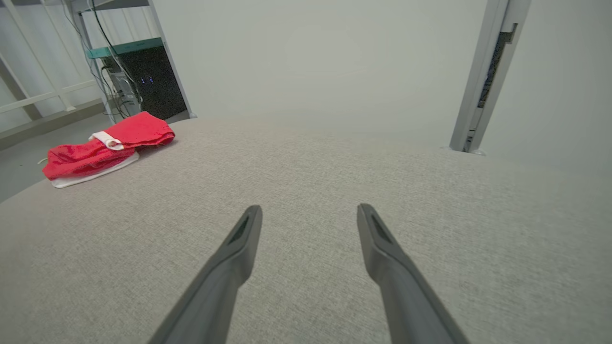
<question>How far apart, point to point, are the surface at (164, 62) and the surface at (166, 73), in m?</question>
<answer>Around 0.06 meters, point to point.</answer>
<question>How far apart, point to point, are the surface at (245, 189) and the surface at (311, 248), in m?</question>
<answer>Around 0.11 meters, point to point.</answer>
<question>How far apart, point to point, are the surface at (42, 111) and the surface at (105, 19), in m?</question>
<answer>Around 0.77 meters, point to point.</answer>
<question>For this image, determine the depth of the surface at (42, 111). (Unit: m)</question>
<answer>Approximately 1.55 meters.</answer>
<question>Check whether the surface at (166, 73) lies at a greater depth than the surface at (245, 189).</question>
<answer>yes</answer>
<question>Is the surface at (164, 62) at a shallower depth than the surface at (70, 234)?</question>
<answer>no</answer>
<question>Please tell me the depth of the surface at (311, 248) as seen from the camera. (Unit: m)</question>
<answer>It's about 0.19 meters away.</answer>
